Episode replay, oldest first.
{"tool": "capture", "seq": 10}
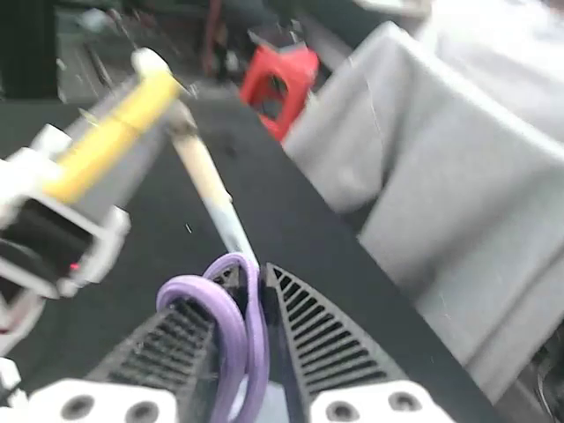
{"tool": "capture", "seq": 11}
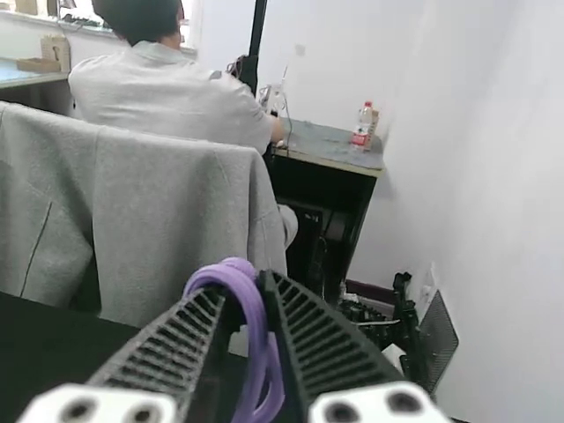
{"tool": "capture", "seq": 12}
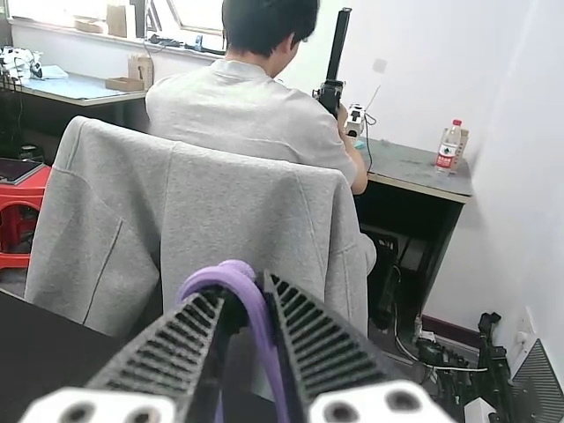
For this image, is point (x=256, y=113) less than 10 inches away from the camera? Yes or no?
No.

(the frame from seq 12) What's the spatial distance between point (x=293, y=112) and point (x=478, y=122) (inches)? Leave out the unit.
47.3

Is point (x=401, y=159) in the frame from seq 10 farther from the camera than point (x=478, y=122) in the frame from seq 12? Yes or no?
No.

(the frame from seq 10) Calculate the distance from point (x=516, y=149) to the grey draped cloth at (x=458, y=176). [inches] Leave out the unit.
3.2

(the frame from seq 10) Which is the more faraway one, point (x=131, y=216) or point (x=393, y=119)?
point (x=393, y=119)

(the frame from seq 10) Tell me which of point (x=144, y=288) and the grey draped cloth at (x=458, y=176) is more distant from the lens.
grey draped cloth at (x=458, y=176)

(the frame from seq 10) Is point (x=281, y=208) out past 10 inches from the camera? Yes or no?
Yes.

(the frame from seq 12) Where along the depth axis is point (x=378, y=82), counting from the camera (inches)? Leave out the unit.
64.4

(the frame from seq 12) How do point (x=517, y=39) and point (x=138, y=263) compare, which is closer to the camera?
point (x=138, y=263)

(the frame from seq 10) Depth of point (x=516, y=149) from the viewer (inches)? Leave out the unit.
20.9

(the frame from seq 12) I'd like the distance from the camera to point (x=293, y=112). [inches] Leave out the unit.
25.5

